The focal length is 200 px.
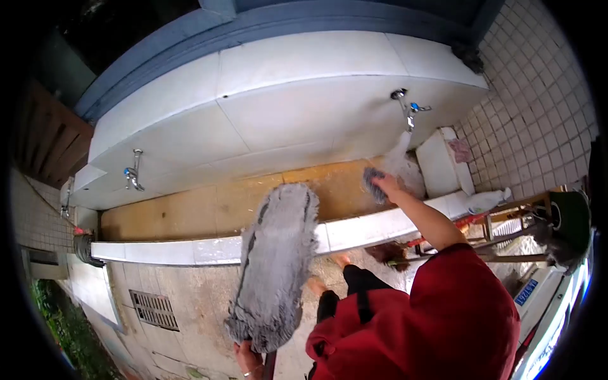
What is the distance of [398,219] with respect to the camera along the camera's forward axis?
0.570 metres

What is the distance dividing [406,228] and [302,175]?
1.666ft

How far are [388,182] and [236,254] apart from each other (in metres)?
0.506

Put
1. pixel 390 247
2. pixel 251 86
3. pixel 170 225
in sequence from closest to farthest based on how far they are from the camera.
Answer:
pixel 251 86, pixel 170 225, pixel 390 247

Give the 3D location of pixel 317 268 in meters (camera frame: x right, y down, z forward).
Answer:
(0.064, 0.555, 1.225)

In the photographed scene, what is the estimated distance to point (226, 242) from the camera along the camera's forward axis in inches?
21.57

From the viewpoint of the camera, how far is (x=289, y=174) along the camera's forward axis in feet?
2.920

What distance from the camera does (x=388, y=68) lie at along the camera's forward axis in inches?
14.60

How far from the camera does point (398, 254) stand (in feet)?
3.741

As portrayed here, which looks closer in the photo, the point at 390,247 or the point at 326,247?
the point at 326,247

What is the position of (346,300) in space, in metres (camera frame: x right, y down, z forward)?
(0.122, 0.363, 0.527)

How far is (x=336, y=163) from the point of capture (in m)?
0.888

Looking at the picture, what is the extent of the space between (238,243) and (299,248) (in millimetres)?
199

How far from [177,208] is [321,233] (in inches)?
29.74

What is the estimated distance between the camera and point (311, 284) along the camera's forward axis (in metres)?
1.196

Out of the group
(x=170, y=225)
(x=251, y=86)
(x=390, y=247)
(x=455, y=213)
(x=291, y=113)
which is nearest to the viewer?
(x=251, y=86)

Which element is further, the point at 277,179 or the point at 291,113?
the point at 277,179

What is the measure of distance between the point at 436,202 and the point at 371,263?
792 millimetres

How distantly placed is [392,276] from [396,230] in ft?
2.961

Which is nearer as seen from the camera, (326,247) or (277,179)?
(326,247)

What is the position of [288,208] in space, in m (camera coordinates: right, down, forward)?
(-0.060, 0.073, 0.622)

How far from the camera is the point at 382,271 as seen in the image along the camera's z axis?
1207 millimetres

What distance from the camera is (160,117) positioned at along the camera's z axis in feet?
1.158
